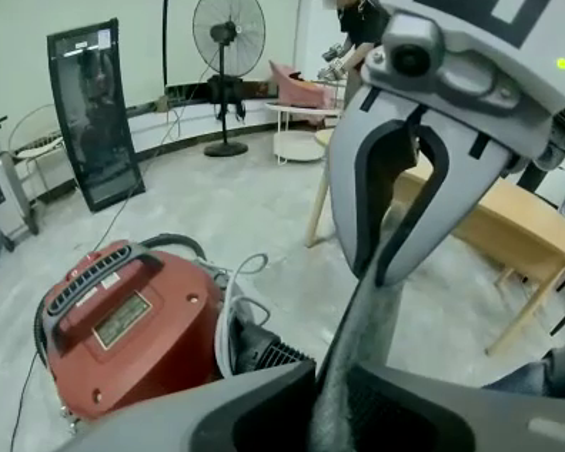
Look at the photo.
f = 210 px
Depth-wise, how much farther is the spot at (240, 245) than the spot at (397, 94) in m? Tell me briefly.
By about 0.777m.

